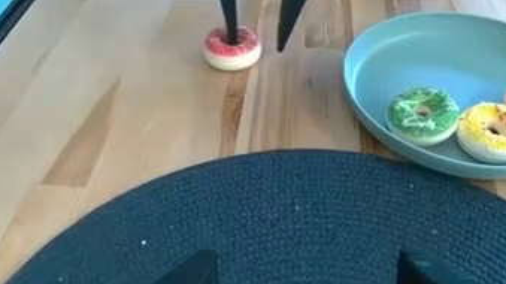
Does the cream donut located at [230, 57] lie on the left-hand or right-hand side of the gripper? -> Left.
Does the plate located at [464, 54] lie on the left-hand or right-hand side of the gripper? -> Right.
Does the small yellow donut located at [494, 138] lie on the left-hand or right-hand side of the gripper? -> Right.
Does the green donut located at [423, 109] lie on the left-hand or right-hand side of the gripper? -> Right.
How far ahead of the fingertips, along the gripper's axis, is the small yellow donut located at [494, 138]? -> Roughly 21.1 centimeters.
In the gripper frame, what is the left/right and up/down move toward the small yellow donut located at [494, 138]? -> Right by 13.7 centimeters, down by 2.6 centimeters.
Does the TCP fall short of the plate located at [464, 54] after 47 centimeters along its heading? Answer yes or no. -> No.
